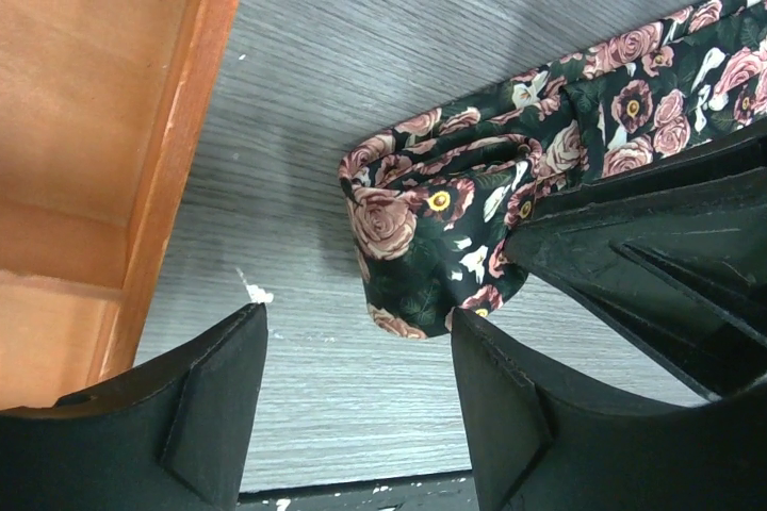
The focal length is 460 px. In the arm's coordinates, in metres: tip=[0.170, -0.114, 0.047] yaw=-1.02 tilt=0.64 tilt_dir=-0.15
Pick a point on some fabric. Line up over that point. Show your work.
Fabric: pixel (445, 180)
Going straight down, the gripper lands at: (318, 271)
Error right in the picture ≈ 0.027 m
Error up in the picture ≈ 0.042 m
Picture right, in the arm's axes = (cos(yaw), sin(yaw)) = (cos(-1.02), sin(-1.02)) = (0.523, -0.852)
Picture up, in the arm's axes = (-sin(yaw), cos(yaw)) = (0.852, 0.523)
Move = error right × picture right + error up × picture up = 0.027 × (0.523, -0.852) + 0.042 × (0.852, 0.523) = (0.050, -0.001) m
New position = tip + move = (0.170, -0.114) + (0.050, -0.001) = (0.220, -0.115) m
Distance to move = √(0.050² + (-0.001)²) = 0.050 m
Lined up already (within 0.02 m)? 0.050 ≥ 0.02, so no
